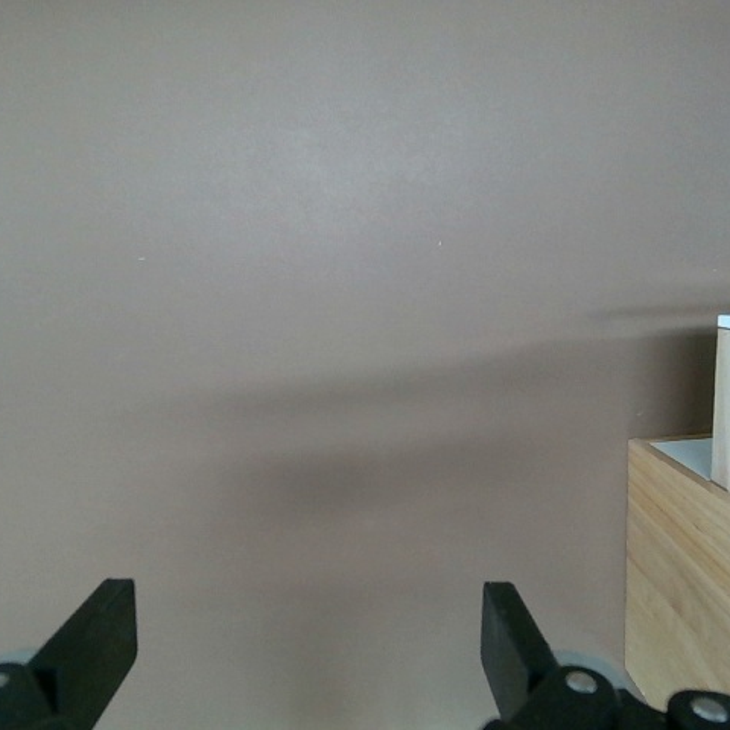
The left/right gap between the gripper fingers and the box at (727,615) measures 29 centimeters to the right.
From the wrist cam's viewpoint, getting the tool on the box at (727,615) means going down.
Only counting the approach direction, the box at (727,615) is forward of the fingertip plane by 25 centimeters.
